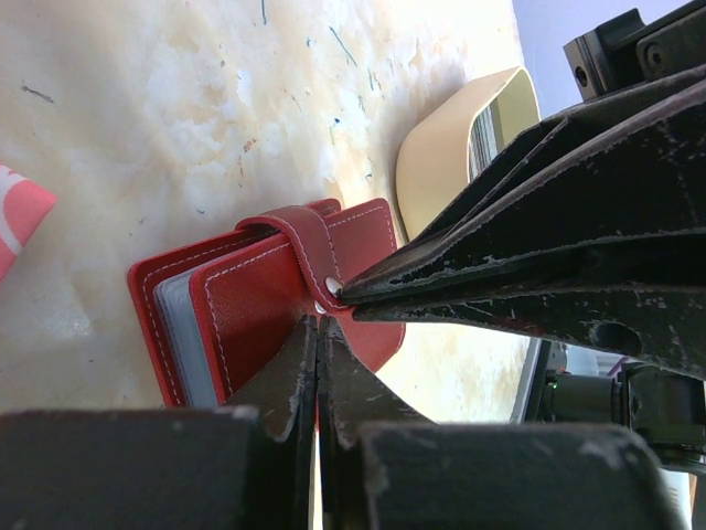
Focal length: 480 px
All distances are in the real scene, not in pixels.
Measure the point at column 588, row 86 to the point at column 141, row 89, straight line. about 12.5cm
Looking at this photo, what's the depth of the point at column 24, row 257? about 10.6cm
Give me the range from the camera to the point at column 141, row 89. about 13.4cm
Distance of the point at column 488, row 242 from camera < 30cm? yes
Estimate the real-world distance between the point at column 488, row 242 and the point at column 349, row 66. about 15.8cm
depth of the point at column 349, row 66 relative to the point at column 588, row 86, how much more about 9.9cm
Is the point at column 79, row 395 less than 24cm from the camera? yes
From the camera, how far is the point at column 430, row 392? about 28.9cm
